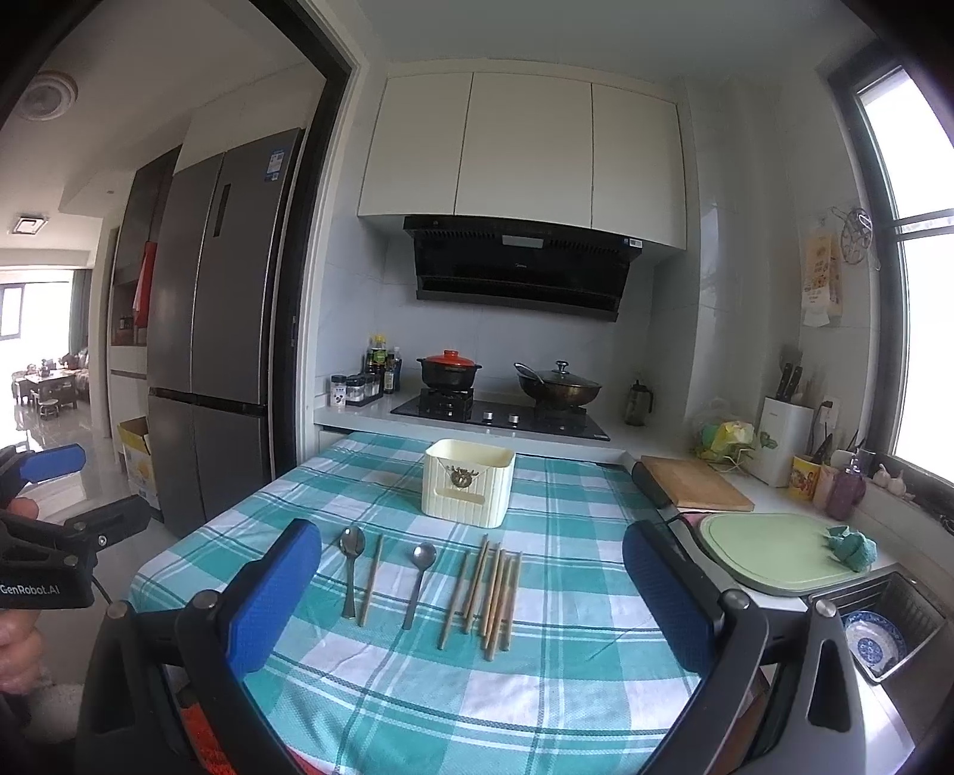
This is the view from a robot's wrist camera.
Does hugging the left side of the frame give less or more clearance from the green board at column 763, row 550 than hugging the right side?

more

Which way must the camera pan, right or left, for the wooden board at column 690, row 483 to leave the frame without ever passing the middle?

left

